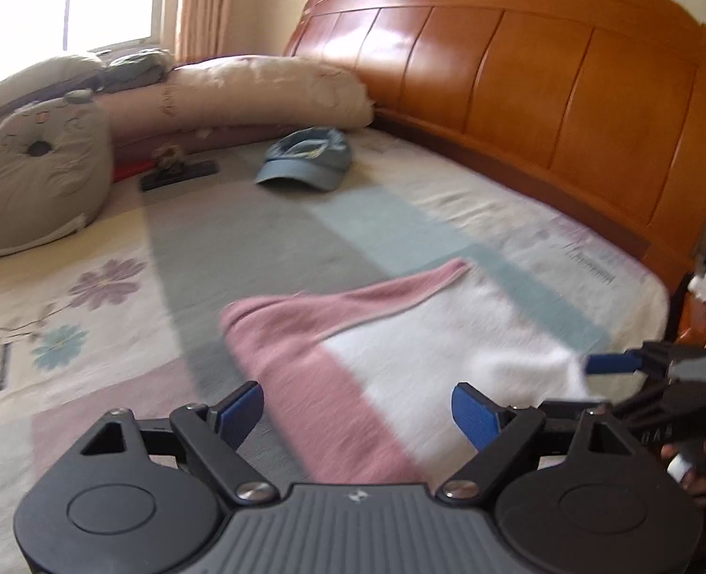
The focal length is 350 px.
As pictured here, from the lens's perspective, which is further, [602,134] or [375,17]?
[375,17]

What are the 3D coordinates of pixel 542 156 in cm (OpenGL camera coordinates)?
(41.7, 29.6, -66.2)

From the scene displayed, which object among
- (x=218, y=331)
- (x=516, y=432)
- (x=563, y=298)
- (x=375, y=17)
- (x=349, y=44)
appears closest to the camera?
(x=516, y=432)

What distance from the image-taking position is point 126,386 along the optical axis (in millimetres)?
248

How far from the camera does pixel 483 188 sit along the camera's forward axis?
2.263 ft

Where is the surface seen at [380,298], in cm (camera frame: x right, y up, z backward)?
(2.5, -1.1, -32.6)

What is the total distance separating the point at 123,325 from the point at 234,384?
149mm

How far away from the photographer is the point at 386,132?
1.010 m

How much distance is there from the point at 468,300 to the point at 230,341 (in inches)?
8.21

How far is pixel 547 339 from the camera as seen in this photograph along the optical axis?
0.874 feet

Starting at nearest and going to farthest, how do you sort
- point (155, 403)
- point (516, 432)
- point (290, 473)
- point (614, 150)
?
point (516, 432) < point (290, 473) < point (155, 403) < point (614, 150)

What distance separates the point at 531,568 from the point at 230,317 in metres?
0.276

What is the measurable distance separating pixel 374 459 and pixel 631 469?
14.8 centimetres

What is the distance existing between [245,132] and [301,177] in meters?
0.350

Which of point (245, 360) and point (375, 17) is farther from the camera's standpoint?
point (375, 17)

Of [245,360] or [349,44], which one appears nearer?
[245,360]

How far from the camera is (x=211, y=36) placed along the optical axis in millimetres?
1707

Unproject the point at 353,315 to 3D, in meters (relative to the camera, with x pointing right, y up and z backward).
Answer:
(0.000, -0.023, -0.289)

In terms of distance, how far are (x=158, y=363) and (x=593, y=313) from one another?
49.5cm

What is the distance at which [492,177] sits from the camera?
767 millimetres

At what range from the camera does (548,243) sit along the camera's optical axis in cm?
51.5

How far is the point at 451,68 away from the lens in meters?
0.792

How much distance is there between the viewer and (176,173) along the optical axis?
602 mm
